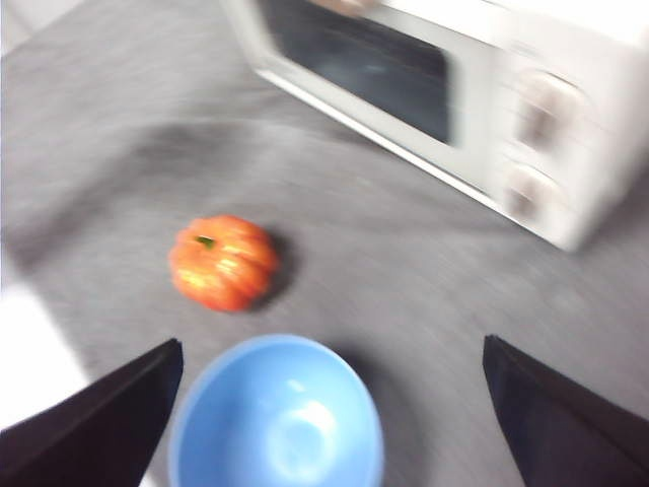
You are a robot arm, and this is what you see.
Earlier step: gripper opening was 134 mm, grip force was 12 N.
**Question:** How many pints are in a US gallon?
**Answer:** 8 pints

**Question:** Find the distance between the pumpkin at (222, 261) and the spot at pixel (289, 125). (Unit: mm)
**Answer:** approx. 202 mm

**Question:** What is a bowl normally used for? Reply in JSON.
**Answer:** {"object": "bowl", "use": "holding food or liquids"}

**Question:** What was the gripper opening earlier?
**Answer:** 134 mm

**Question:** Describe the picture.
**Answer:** A blue bowl and a small orange pumpkin sit on a grey surface near a white appliance with knobs and a dark window, with dark gripper fingers at the bottom edges.

**Question:** How far do you reckon the point at (426, 91) is from the bowl at (277, 410) in mm?
**Answer:** approx. 261 mm

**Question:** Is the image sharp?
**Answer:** No, the image is rather blurry, especially toward the top and right.

